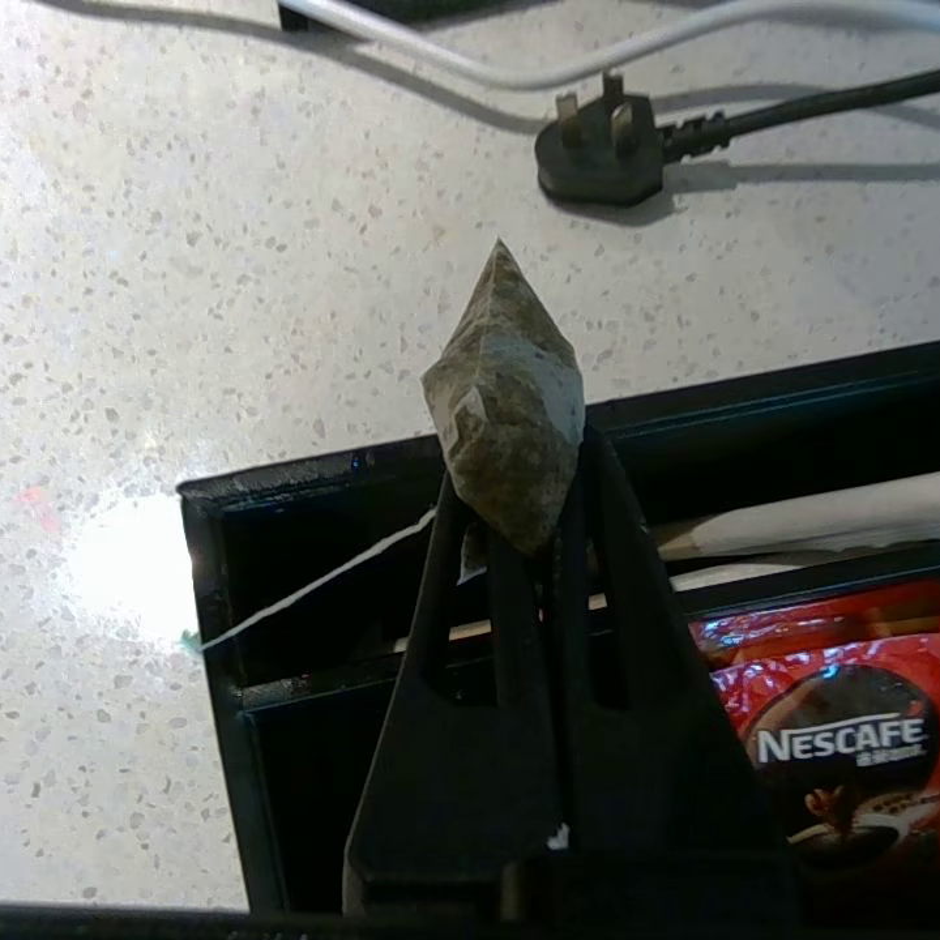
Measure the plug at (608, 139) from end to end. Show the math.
Physical size ≈ 3.8 cm
Edges: (537, 139), (661, 139)
Size in the image = 661 − 537 = 124 px
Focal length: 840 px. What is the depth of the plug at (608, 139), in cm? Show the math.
Depth = focal length × physical size ÷ size in the image = 840 × 3.8 ÷ 124 = 25.7 cm
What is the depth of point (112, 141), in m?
0.274
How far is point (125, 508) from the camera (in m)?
0.244
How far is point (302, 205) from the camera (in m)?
0.272
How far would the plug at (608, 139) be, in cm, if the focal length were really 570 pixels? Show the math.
Depth = focal length × physical size ÷ size in the image = 570 × 3.8 ÷ 124 = 17.5 cm
